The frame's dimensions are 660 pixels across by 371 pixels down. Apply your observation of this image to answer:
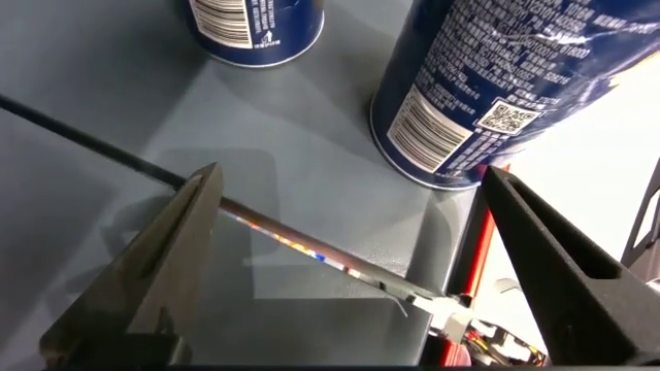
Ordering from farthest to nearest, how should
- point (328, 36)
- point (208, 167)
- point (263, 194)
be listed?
1. point (328, 36)
2. point (263, 194)
3. point (208, 167)

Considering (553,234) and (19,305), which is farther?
(19,305)

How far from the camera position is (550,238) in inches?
3.57

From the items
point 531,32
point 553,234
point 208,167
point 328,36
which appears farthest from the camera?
point 328,36

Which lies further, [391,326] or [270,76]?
[270,76]

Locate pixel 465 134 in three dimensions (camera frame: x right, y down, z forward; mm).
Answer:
(44, -19, 111)

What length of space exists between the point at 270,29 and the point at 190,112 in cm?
5.1

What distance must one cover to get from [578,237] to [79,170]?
6.98 inches

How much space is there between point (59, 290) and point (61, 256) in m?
0.012

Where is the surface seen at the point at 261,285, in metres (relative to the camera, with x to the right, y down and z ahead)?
(-0.026, 0.035, 0.130)

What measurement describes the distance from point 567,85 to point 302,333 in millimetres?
113

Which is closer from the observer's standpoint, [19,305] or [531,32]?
[531,32]

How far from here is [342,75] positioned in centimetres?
16.5

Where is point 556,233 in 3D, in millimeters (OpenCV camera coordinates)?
(64, 11, 96)

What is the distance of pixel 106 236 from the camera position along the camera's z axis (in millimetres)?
131

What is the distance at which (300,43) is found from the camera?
0.163 meters

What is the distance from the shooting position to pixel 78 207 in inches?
5.25

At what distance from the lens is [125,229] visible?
0.132 meters

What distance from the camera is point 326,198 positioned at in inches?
5.65

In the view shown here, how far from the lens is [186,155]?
0.475ft

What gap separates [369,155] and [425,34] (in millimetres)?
60

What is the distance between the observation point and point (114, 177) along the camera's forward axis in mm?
139

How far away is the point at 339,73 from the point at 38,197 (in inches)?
5.41
